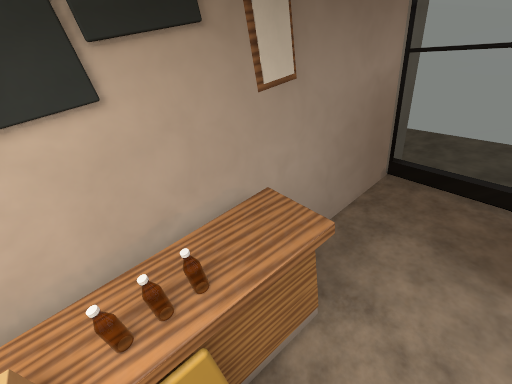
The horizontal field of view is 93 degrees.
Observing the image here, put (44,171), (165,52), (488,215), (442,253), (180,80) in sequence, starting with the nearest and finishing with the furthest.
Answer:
(44,171)
(165,52)
(180,80)
(442,253)
(488,215)

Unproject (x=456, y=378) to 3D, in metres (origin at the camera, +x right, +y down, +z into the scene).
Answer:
(1.114, 1.036, 1.356)

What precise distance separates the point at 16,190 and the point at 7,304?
537 mm

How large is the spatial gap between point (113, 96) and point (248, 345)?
1348 millimetres

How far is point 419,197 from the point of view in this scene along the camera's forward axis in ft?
8.52

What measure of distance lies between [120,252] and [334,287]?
1.54 meters

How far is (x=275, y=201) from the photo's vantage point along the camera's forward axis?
4.650 ft

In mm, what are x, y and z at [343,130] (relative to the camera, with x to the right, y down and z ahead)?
(769, -540, 2145)

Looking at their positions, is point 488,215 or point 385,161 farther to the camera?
point 385,161

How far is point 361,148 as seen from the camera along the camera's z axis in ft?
8.01

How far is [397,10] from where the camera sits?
2008 mm

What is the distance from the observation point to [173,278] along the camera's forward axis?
1085mm

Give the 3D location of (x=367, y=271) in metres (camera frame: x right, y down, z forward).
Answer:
(0.909, 0.648, 1.991)

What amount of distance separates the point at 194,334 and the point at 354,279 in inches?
58.89

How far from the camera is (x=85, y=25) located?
0.90 m

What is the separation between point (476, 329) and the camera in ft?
5.02

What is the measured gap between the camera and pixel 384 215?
247.1 cm

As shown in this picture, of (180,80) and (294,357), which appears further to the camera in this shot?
(294,357)

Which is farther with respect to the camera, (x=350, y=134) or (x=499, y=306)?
(x=350, y=134)

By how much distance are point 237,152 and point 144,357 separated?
1107mm

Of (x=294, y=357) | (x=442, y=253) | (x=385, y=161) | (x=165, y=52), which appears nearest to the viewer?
(x=165, y=52)

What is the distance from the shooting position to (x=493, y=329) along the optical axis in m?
1.51

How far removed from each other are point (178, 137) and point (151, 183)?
0.912 feet
